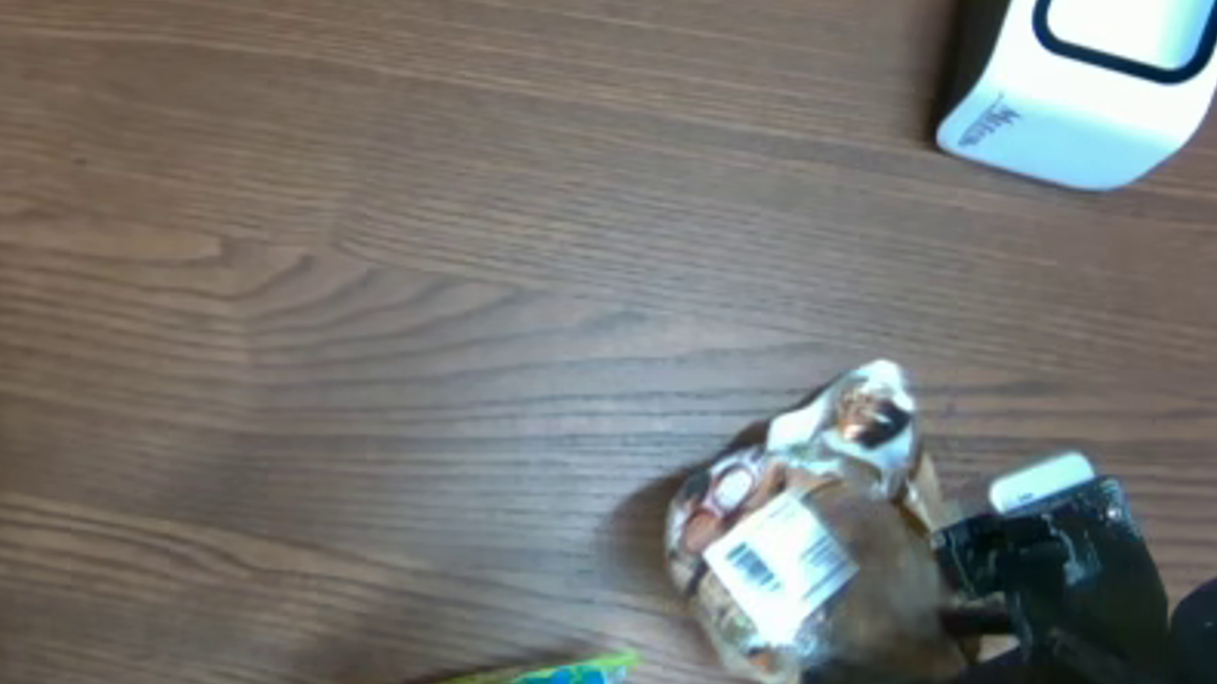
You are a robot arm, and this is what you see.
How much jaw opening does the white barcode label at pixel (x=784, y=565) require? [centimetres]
About 4.4 centimetres
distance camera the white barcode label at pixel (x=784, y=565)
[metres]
About 0.376 metres
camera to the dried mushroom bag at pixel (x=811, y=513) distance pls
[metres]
About 0.383 metres
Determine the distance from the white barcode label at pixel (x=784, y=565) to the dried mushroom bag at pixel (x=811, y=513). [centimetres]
About 2.3 centimetres
